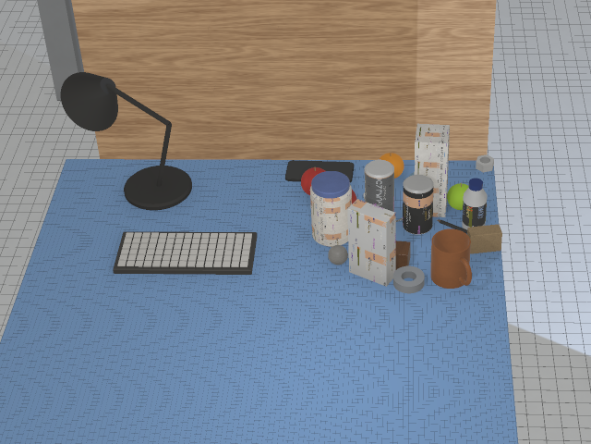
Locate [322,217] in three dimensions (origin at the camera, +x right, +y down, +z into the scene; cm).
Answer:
(5.9, -0.9, 268.2)

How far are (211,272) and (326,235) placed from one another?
0.263 meters

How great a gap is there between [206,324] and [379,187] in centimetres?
49.8

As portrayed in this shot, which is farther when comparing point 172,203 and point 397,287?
point 172,203

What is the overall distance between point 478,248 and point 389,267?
0.716 ft

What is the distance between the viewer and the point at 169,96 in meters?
3.281

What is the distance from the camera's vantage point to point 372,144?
3.332m

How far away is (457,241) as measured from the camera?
2.626 meters

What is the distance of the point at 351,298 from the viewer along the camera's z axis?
2603 millimetres

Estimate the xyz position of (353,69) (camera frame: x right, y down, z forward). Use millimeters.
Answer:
(148, -388, 3189)

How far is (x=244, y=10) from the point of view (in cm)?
310.3

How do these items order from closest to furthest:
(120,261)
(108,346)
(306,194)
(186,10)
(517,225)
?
(108,346)
(120,261)
(306,194)
(186,10)
(517,225)

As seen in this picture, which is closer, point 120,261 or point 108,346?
point 108,346

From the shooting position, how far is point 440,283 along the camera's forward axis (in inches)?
102.78

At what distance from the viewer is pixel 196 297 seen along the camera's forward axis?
262.8cm

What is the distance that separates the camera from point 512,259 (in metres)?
3.703

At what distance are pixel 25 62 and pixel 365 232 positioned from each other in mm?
2518
